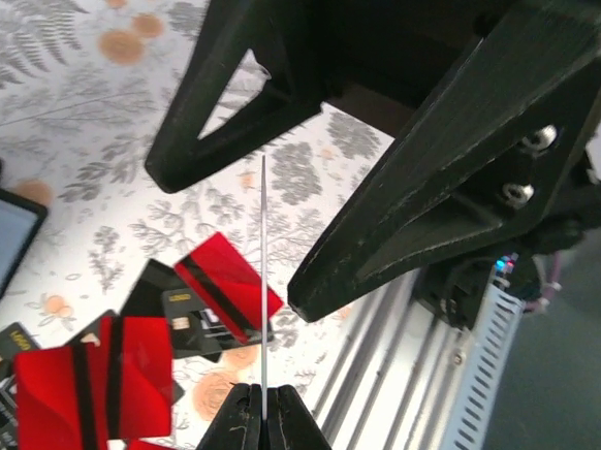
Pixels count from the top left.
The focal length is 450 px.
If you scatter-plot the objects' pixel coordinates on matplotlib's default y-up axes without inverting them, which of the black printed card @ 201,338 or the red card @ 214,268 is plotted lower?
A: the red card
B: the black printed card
A
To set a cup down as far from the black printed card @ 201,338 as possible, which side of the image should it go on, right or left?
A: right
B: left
A
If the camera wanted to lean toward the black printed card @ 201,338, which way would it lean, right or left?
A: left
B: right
A
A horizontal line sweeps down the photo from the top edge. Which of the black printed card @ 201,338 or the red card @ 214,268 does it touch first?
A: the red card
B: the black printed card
A
